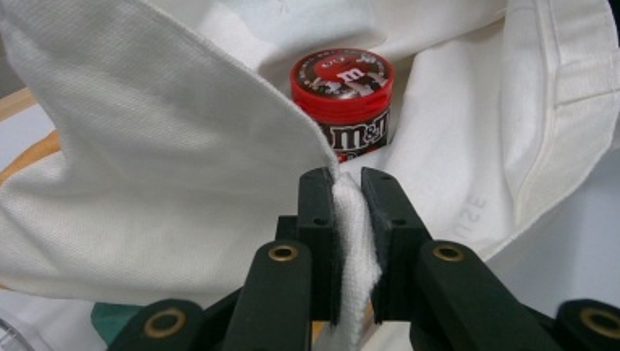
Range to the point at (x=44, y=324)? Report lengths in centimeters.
About 19.2 cm from the camera.
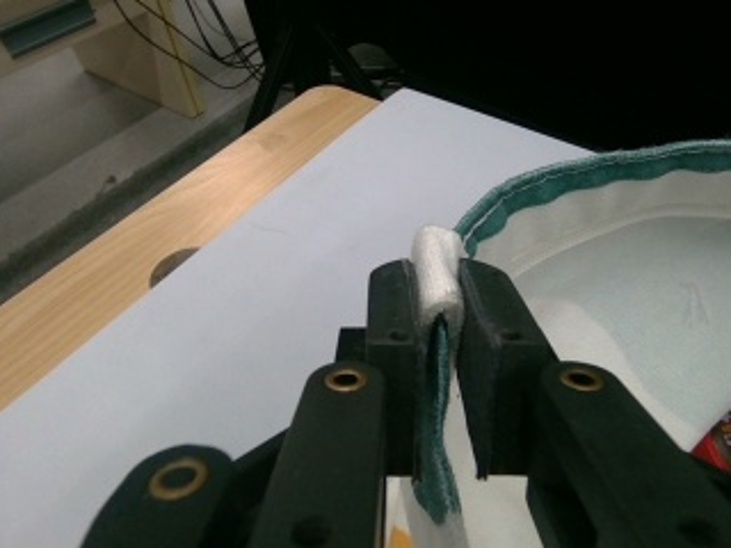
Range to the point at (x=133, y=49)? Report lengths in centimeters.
About 147.3 cm from the camera.
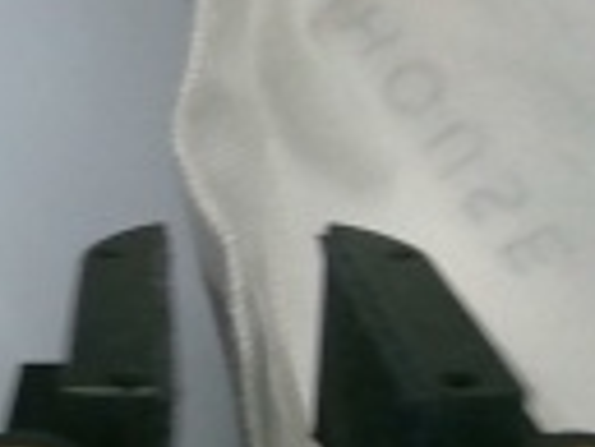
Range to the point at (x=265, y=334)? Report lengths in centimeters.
About 12.4 cm from the camera.
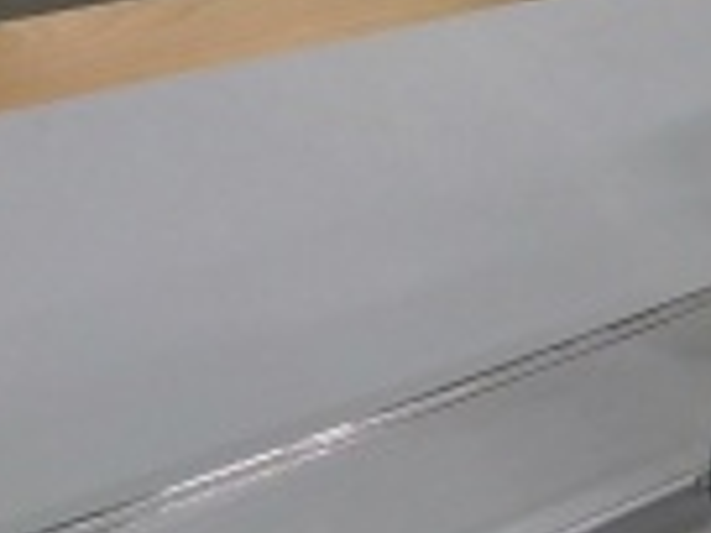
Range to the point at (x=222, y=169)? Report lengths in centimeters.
About 39.3 cm from the camera.
